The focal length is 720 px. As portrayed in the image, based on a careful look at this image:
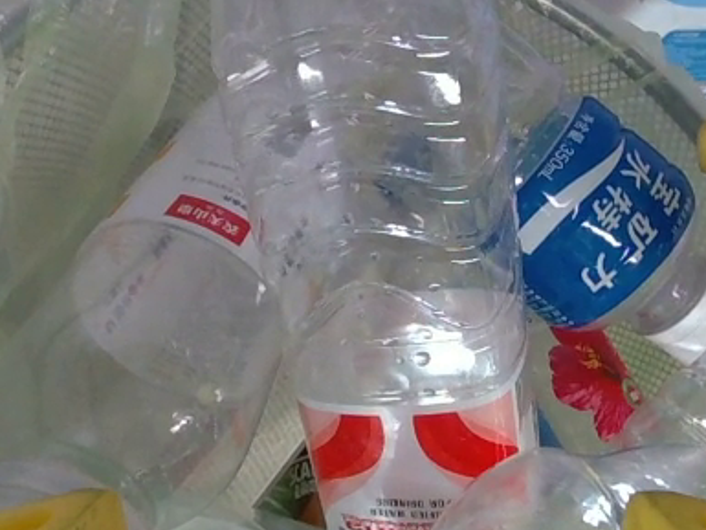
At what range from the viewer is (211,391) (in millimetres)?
181

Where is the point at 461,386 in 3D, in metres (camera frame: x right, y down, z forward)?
(0.024, 0.027, 0.160)

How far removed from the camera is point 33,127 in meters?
0.187

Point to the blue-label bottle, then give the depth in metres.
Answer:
(600,226), 0.201 metres

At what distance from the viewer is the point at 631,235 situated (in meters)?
0.202

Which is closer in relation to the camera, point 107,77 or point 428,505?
point 428,505

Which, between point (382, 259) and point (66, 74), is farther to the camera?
point (66, 74)

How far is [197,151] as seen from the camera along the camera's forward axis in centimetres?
21.3

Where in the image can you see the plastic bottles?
(365, 184)

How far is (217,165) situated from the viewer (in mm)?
208

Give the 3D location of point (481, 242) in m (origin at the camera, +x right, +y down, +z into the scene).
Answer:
(0.029, -0.005, 0.160)

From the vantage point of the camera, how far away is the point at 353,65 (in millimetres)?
155

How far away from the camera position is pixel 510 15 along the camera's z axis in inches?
9.43

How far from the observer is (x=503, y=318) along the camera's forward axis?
164 millimetres

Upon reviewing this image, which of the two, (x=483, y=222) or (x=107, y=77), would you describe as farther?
(x=107, y=77)

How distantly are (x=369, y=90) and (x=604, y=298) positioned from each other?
0.099 metres

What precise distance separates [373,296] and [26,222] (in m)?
0.101

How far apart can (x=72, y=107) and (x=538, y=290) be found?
143 mm

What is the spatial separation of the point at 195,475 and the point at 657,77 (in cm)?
19.2
